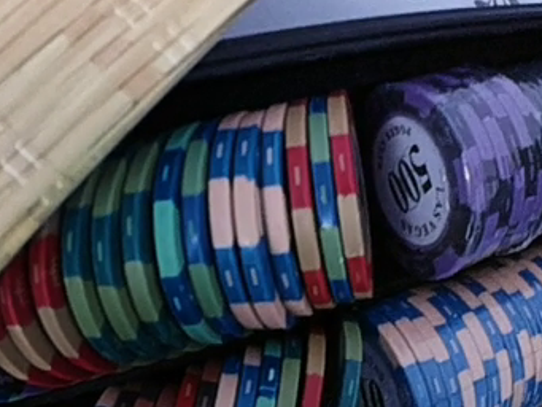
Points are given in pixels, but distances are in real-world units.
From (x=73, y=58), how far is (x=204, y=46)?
18 mm

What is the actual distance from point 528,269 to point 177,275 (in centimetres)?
8.0

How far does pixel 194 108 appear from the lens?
9.0cm

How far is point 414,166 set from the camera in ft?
0.339

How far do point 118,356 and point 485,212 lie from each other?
0.066m

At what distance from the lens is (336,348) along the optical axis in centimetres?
9.7

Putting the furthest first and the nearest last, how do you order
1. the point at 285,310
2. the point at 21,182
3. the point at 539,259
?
1. the point at 539,259
2. the point at 285,310
3. the point at 21,182

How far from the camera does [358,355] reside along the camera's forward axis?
0.311ft

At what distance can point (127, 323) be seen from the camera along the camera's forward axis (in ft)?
0.252

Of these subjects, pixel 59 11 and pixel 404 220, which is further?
pixel 404 220

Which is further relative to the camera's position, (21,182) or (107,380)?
(107,380)

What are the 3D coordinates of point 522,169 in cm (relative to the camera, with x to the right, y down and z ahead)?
(4.6, -0.7, 9.3)

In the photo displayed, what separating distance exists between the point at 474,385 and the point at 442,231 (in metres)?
0.030

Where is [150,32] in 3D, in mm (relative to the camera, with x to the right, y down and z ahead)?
(-16, -24, 71)

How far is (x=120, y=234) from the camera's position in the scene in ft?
0.250

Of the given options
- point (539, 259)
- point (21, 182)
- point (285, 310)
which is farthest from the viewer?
point (539, 259)

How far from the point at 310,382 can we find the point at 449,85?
59 mm

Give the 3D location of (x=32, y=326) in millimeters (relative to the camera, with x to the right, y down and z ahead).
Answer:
(-35, 18, 73)

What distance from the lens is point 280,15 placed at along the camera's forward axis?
12.0 centimetres

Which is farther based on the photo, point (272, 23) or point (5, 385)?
point (272, 23)

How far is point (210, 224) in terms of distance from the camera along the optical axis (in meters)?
0.081

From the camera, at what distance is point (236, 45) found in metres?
0.083
